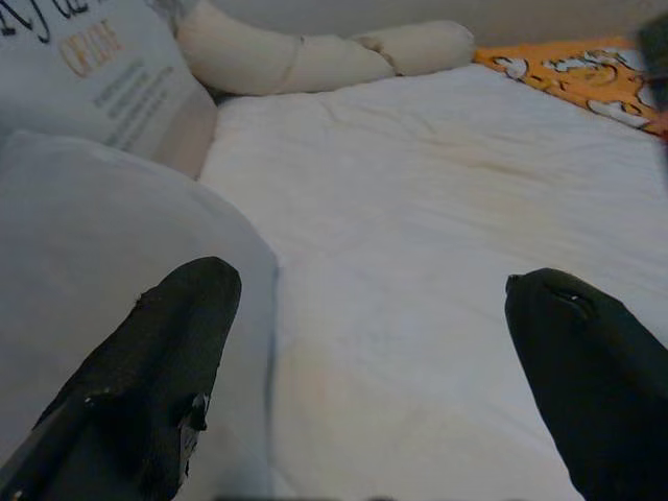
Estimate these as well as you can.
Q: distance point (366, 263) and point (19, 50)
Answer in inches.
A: 15.5
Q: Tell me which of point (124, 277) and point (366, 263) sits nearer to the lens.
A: point (124, 277)
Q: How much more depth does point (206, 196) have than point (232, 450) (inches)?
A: 5.2
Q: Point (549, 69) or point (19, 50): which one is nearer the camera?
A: point (19, 50)
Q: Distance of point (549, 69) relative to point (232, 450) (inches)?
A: 42.8
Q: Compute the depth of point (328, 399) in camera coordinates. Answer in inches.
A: 13.4
